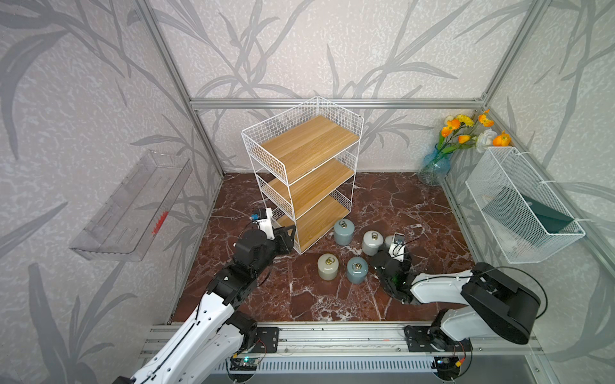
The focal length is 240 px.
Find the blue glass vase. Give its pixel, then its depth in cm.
(435, 168), 111.1 cm
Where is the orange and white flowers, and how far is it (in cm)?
(486, 138), 85.8 cm
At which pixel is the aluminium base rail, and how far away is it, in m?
(297, 341), 0.763 m
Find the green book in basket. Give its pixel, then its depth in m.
(526, 210), 0.640 m
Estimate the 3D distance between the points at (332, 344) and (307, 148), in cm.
62.3
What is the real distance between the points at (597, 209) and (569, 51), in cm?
44.0
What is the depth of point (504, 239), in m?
0.750
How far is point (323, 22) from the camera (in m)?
0.769
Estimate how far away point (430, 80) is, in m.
0.918
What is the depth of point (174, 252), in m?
0.897
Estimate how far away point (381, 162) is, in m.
1.245
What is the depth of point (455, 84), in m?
0.929
